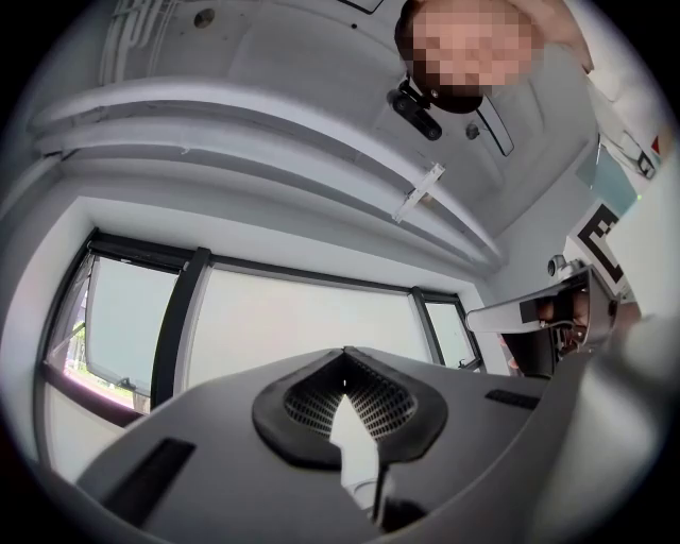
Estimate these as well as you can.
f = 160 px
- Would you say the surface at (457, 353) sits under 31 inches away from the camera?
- No
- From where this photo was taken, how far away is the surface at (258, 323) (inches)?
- About 29.6 inches
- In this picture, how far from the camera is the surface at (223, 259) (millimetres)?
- About 794 millimetres
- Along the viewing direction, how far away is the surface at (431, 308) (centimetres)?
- About 146.1 centimetres
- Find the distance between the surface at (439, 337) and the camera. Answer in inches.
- About 51.0 inches
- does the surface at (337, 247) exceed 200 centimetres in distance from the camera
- No
